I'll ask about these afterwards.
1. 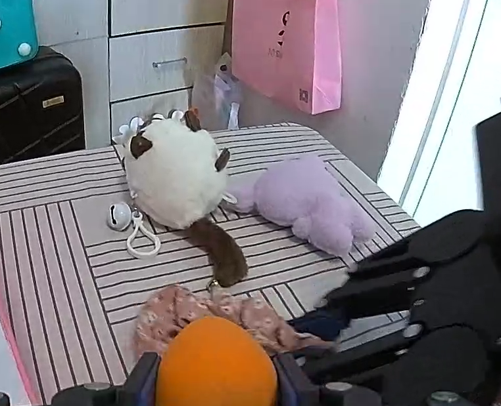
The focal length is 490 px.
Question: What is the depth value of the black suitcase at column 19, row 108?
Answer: 34.2 inches.

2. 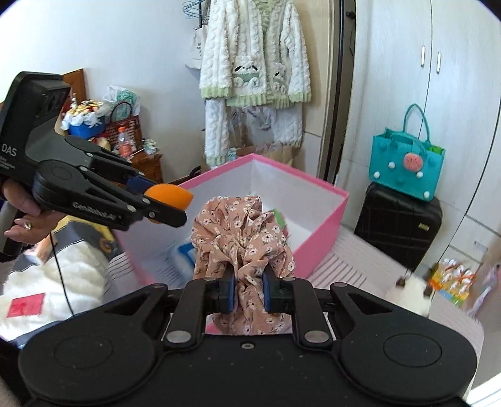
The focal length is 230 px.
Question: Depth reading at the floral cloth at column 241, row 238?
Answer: 5.8 inches.

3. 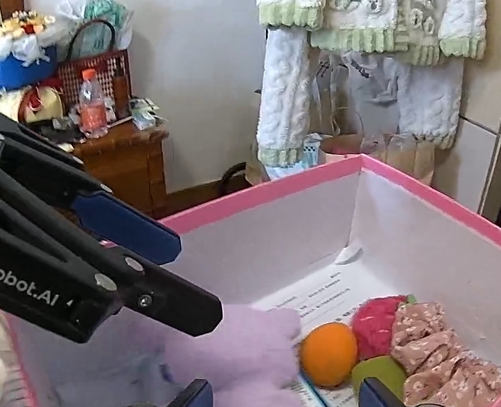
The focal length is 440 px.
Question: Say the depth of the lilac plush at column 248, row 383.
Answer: 8.5 inches.

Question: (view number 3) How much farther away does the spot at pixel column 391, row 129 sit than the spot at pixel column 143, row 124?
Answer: 9.1 inches.

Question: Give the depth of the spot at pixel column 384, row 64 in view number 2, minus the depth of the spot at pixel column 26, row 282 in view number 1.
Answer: 15.4 inches.

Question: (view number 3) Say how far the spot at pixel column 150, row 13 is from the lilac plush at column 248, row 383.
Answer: 52.7 inches.

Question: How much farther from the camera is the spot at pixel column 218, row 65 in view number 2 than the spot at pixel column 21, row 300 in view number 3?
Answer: 27.1 inches.

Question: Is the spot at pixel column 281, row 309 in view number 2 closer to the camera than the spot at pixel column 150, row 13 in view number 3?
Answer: Yes.

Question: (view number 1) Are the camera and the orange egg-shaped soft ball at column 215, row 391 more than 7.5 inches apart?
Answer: No.

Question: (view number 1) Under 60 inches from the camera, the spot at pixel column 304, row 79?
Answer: Yes.

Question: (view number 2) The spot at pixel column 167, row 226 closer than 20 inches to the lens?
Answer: Yes.

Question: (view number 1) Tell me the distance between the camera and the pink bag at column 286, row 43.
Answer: 39.1 inches.

